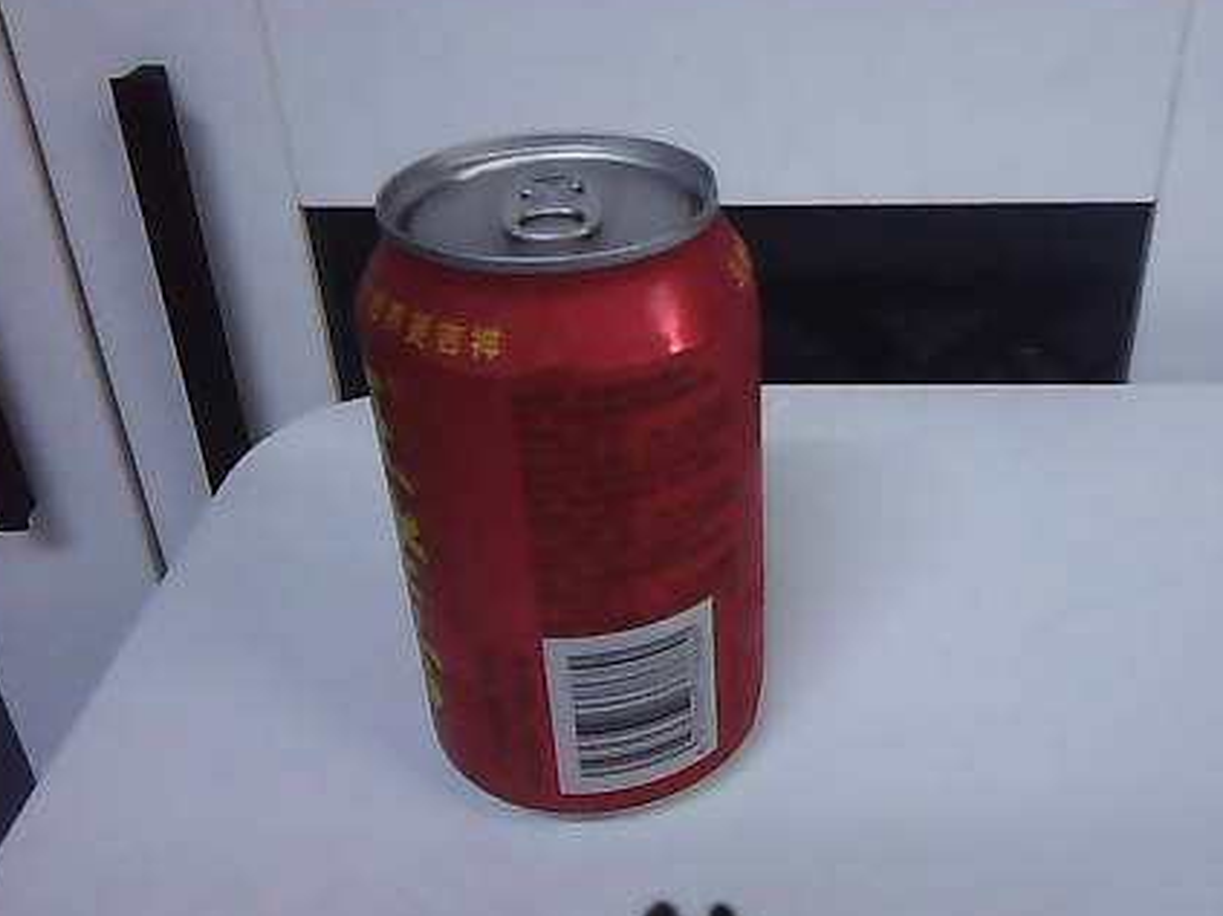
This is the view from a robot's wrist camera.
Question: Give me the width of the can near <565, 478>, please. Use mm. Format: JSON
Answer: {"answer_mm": 63}

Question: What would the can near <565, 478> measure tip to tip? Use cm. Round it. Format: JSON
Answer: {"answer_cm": 12}

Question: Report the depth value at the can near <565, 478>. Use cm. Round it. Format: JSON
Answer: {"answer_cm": 20}

